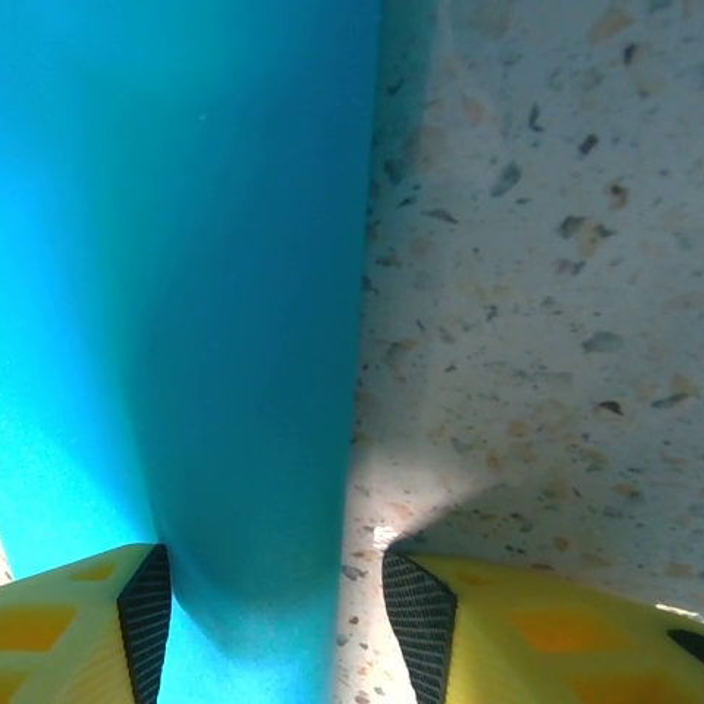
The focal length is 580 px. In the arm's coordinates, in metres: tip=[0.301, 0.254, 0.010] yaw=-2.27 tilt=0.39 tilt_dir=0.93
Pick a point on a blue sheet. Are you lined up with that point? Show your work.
Blue sheet: at (125, 182)
Going straight down, the gripper lands at: (294, 559)
Error right in the picture ~ -0.024 m
Error up in the picture ~ 0.060 m
Picture right, in the arm's axes = (cos(yaw), sin(yaw)) = (cos(-2.27), sin(-2.27)) = (-0.644, -0.765)
Picture up, in the arm's axes = (-sin(yaw), cos(yaw)) = (0.765, -0.644)
Move = error right * picture right + error up * picture up = -0.024 * (-0.644, -0.765) + 0.060 * (0.765, -0.644) = (0.061, -0.020) m
Goal = tip + move = (0.301, 0.254) + (0.061, -0.020) = (0.362, 0.234) m
Distance to move = sqrt(0.061**2 + (-0.020)**2) = 0.064 m
Lined up (within 0.02 m)? 0.064 >= 0.02, so no
